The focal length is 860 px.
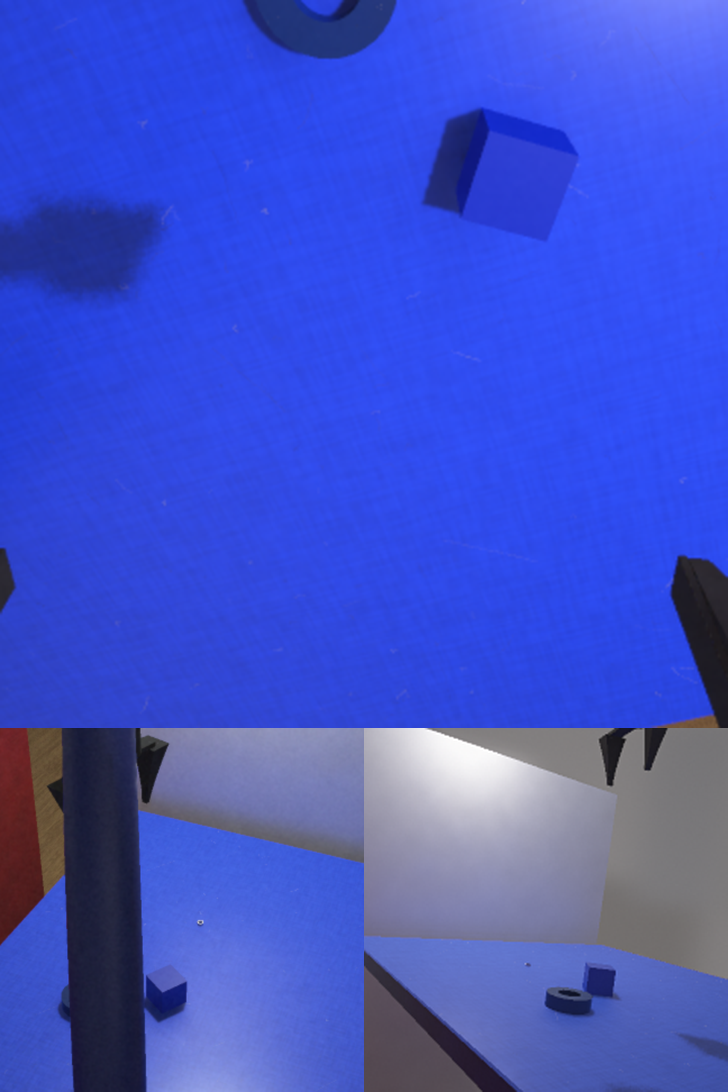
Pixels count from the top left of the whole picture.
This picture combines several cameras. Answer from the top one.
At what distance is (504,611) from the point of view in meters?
0.59

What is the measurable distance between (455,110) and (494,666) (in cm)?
39.6

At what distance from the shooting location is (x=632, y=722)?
64.3 centimetres

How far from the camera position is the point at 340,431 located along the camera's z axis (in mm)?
518

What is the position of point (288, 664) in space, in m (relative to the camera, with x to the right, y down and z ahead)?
(-0.054, 0.214, 0.620)

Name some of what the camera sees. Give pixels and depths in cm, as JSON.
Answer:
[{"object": "cube", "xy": [514, 174], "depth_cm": 39.1}]

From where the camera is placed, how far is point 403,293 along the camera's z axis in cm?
47.1

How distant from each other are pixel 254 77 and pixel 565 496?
0.31 meters

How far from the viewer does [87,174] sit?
0.45 m

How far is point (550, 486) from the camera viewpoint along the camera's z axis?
1.749 ft

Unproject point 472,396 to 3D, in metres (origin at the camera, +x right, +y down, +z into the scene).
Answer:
(0.064, 0.020, 0.503)

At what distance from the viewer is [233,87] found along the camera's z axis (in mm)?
420

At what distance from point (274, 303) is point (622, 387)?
20.6 centimetres

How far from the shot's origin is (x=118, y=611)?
59.8 centimetres
